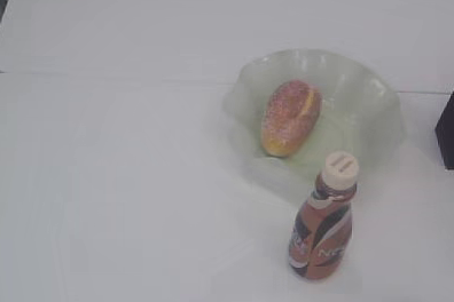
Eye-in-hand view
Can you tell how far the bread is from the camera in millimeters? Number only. 660
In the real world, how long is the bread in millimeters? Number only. 98
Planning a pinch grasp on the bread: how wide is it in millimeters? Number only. 58
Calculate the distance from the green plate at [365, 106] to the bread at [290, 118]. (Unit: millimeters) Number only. 122
